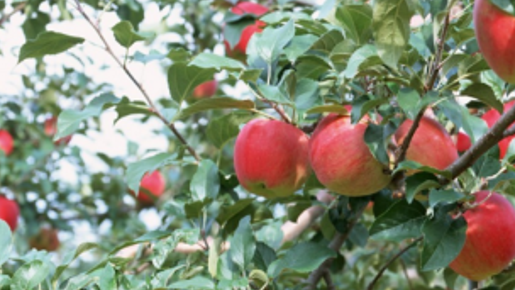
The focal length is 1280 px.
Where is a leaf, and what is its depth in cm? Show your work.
Pixel: (48, 44)
Endpoints: (21, 51), (83, 39)
Size in the image = sqrt((83 - 21)^2 + (51 - 39)^2) = 63 px
Actual size ≈ 6.6 cm
Distance = focal length * actual size / size in the image = 1280 * 6.6 / 63 = 134.1 cm
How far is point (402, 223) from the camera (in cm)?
120.1
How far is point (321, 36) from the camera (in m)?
1.263
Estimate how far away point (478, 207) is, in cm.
123.0
